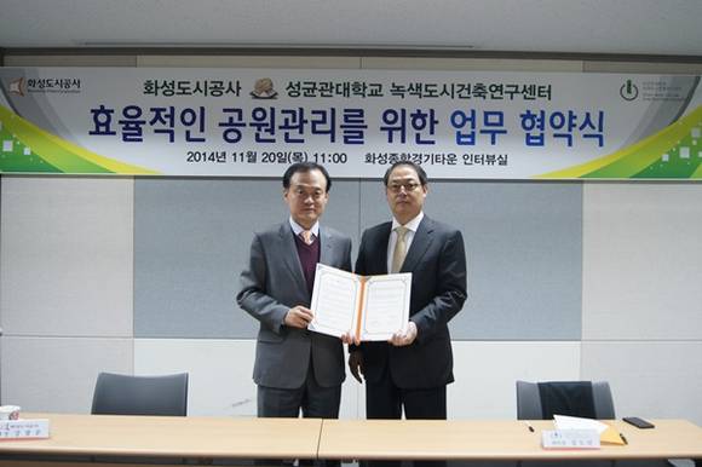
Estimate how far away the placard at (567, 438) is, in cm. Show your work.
Edges: (541, 439), (600, 439)
Actual size: about 20.3 cm
Apparent size = 600 - 541 = 59 px
Focal length: about 640 px
Distance from the camera = focal length * actual size / apparent size = 640 * 20.3 / 59 = 220.2 cm
